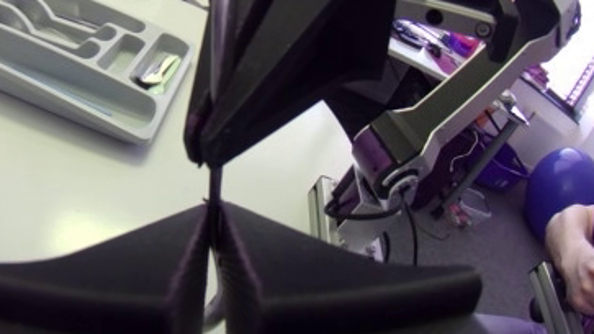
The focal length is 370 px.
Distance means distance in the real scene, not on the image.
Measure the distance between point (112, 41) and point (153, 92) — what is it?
0.350 ft

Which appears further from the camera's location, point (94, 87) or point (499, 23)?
point (94, 87)

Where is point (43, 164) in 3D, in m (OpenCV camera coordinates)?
(-0.279, 0.005, 0.344)

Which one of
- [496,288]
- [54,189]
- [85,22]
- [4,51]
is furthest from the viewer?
[496,288]

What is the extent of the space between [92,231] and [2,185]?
0.113m

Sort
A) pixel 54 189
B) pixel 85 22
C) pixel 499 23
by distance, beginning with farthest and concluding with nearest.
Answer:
pixel 85 22, pixel 54 189, pixel 499 23

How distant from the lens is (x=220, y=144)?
0.079 m

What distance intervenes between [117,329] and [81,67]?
494mm

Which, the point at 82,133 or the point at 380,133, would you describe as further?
the point at 82,133

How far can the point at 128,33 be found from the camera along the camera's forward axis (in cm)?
52.7

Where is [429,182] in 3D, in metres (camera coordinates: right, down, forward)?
(0.696, 0.096, 1.858)

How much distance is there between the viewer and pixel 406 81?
200.1 centimetres

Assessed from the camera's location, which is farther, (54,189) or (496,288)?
(496,288)

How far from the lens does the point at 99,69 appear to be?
43.1 cm

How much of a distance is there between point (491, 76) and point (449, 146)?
144.1cm

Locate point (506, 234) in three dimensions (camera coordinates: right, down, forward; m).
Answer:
(1.477, 0.509, 2.270)

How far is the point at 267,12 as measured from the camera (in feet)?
0.298

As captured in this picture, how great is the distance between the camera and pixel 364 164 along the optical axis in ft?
1.290

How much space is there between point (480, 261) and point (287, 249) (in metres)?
2.207

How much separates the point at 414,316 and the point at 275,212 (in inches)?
17.08

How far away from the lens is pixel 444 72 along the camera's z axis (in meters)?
1.455

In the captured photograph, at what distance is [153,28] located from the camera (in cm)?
57.8

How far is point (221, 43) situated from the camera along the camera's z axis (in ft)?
0.250
